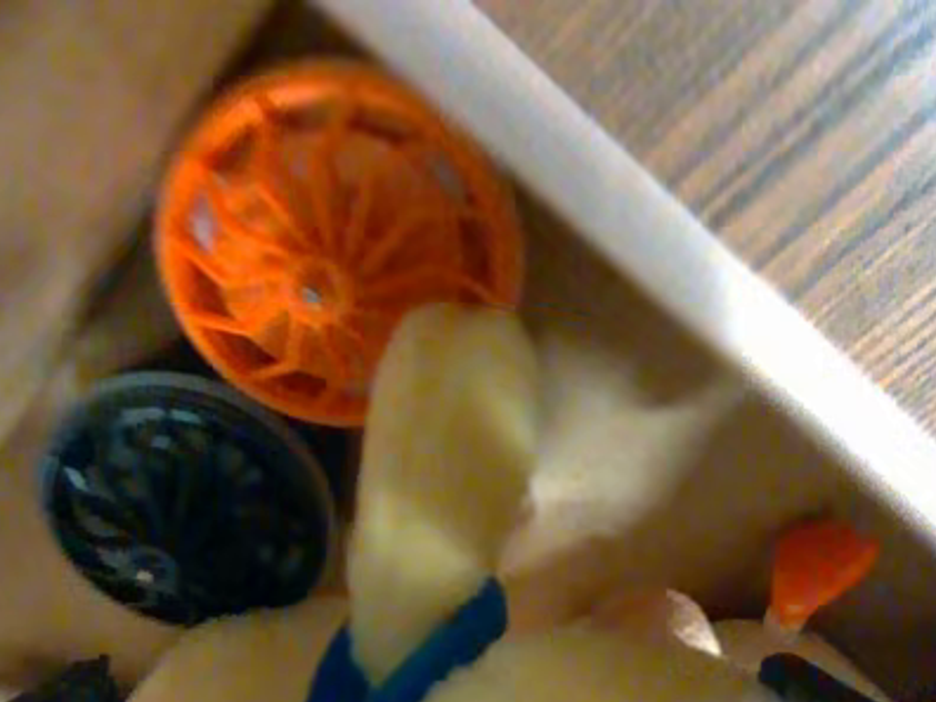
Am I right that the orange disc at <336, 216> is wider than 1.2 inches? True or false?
true
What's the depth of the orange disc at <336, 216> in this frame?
approximately 10.7 centimeters
